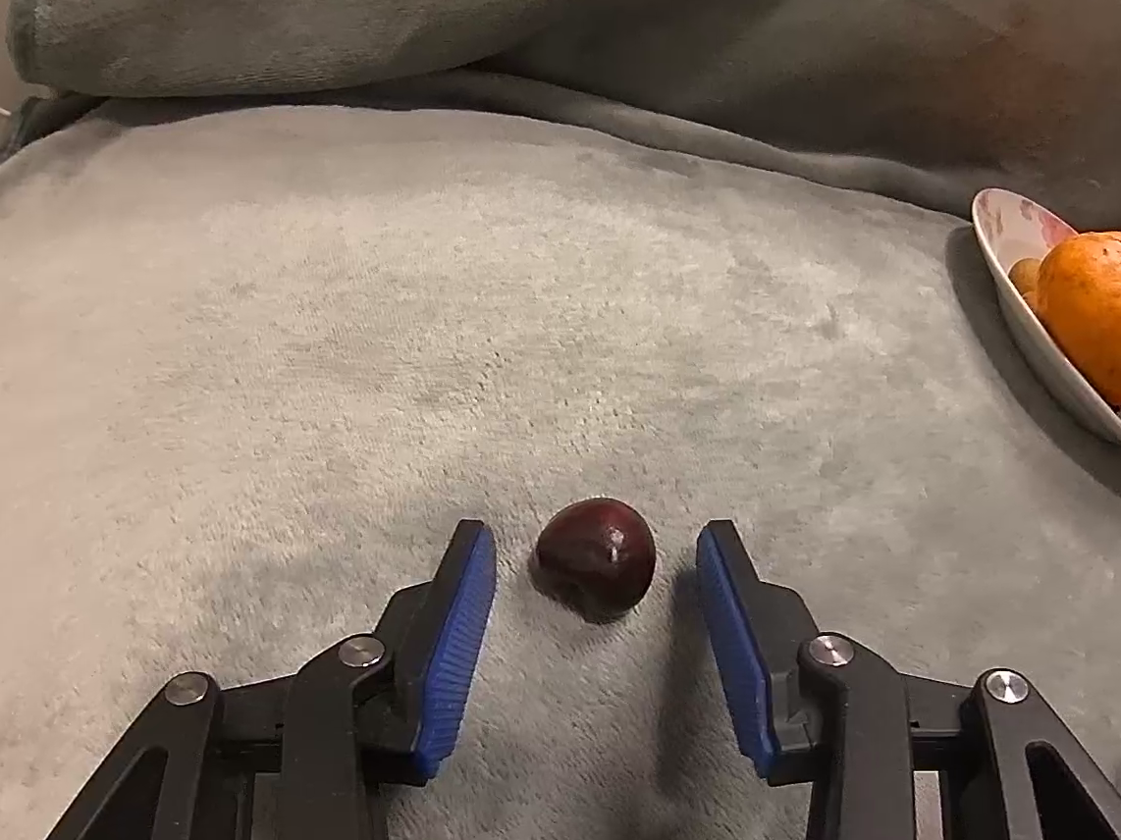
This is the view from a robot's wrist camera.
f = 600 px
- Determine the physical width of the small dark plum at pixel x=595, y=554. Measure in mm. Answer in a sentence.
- To grasp the small dark plum at pixel x=595, y=554, the gripper must open about 23 mm.
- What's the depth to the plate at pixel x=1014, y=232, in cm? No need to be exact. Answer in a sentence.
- In camera coordinates, the plate at pixel x=1014, y=232 has a depth of 26 cm.
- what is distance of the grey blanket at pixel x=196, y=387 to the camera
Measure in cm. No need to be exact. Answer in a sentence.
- The camera sees the grey blanket at pixel x=196, y=387 at a depth of 12 cm.
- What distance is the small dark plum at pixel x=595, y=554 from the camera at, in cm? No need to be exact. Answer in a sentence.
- From the viewpoint of this photo, the small dark plum at pixel x=595, y=554 is 11 cm away.
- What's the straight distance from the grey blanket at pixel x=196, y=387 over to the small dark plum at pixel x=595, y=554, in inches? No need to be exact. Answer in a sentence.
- The distance separating the grey blanket at pixel x=196, y=387 and the small dark plum at pixel x=595, y=554 is roughly 4 in.
